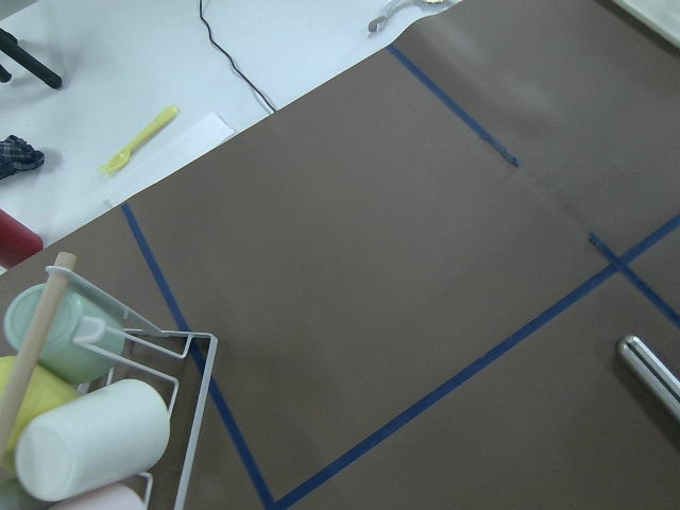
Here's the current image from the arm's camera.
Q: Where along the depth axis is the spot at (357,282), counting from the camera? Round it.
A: About 21 inches.
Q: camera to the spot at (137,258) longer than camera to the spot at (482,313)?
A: Yes.
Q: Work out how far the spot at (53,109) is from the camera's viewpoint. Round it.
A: About 45 inches.
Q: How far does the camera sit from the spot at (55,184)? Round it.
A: About 41 inches.
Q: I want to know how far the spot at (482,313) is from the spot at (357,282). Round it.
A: About 5 inches.
